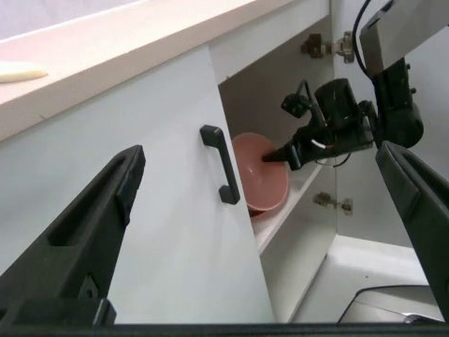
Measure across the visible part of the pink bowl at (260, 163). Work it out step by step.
Real span: about 15.0 cm
Edge pixels: (253, 134), (272, 209)
Span in pixels = sqrt((272 - 253)^2 + (209 - 134)^2) = 77 px
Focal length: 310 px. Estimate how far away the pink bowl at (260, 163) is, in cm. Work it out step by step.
Depth = focal length * real span / span in pixels = 310 * 15.0 / 77 = 60.4 cm
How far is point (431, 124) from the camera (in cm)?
61.7
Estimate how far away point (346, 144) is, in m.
0.503
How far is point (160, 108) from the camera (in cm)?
24.3
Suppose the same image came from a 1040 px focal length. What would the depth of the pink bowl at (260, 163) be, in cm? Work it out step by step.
Depth = focal length * real span / span in pixels = 1040 * 15.0 / 77 = 202.6 cm
